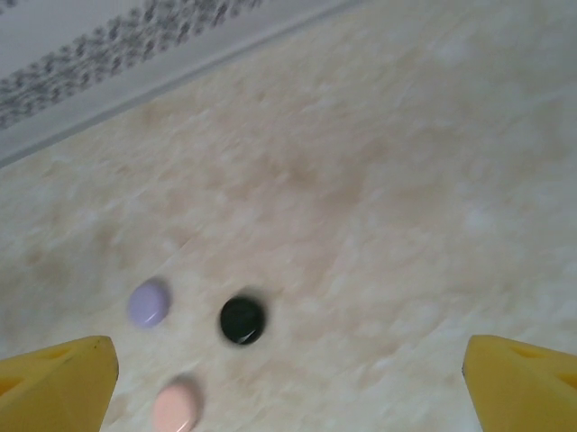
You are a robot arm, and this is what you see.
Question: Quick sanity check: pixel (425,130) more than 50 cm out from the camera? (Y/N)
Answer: N.

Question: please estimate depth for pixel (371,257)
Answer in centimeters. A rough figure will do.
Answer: Approximately 34 cm.

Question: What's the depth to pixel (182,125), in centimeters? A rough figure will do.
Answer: Approximately 50 cm.

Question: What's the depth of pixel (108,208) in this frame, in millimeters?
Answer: Approximately 492 mm.

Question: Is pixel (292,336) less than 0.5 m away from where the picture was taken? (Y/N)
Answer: Y.

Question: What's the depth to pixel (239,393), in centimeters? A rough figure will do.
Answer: Approximately 33 cm.

